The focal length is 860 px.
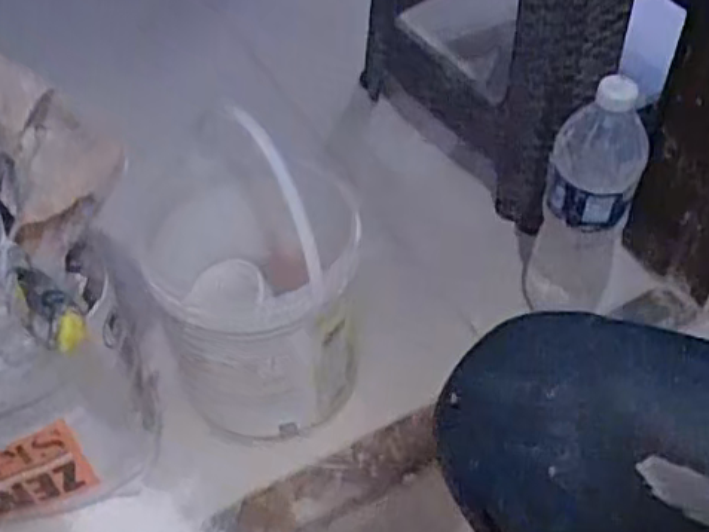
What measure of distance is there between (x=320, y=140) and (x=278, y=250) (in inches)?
7.33

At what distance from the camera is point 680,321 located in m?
0.84

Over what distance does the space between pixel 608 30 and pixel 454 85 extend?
0.16 m

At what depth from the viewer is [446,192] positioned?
91.3 cm

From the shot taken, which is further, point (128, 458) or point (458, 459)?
point (128, 458)

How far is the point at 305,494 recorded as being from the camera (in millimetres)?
724

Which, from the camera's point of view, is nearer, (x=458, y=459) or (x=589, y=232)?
(x=458, y=459)

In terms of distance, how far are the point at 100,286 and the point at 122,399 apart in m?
0.10

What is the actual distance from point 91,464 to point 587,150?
0.46 meters

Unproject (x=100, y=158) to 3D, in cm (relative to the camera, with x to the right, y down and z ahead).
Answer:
(-16.6, -7.1, 57.1)

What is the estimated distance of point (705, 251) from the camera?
0.77 m

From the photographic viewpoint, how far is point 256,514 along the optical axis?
0.71 meters

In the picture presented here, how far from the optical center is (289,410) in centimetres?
73.3

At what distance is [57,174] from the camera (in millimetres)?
554

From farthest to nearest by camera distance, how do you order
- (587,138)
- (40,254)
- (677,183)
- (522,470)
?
(677,183), (587,138), (40,254), (522,470)

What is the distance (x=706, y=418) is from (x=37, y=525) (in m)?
0.54

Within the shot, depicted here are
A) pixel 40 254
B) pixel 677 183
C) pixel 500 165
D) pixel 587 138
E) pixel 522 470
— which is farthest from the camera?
pixel 500 165

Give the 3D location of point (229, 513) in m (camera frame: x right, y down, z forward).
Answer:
(-0.103, 0.205, 0.719)

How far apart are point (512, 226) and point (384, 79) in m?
0.21

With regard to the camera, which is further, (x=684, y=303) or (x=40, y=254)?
(x=684, y=303)

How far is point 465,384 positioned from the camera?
463 millimetres

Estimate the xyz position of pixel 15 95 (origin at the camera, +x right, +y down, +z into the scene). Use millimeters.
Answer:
(-215, -108, 556)

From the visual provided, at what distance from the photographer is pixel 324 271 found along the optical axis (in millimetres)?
628
